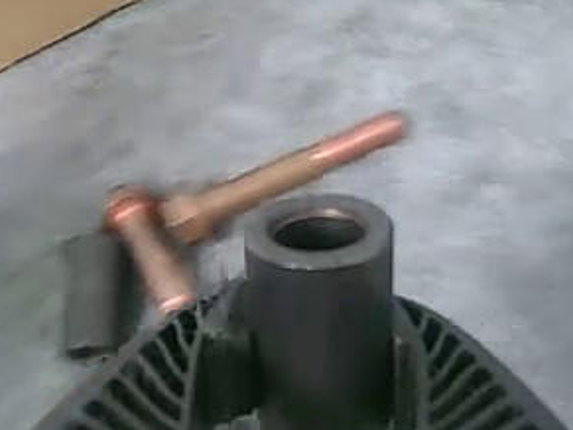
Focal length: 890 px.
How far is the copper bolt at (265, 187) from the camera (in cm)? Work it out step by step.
Actual span ~ 7.5 cm
Endpoints: (165, 227), (403, 133)
Span in the image = sqrt((403 - 165)**2 + (227 - 133)**2) = 256 px
Depth = focal length * actual span / span in the image = 890 * 7.5 / 256 = 26.1 cm
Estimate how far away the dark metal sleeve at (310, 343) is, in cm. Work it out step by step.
Actual span ~ 1.8 cm
Endpoints: (254, 343), (392, 343)
Span in the image = 392 - 254 = 138 px
Depth = focal length * actual span / span in the image = 890 * 1.8 / 138 = 11.6 cm
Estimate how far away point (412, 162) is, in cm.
26.7
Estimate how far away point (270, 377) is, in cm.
11.8
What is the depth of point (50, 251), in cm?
27.5
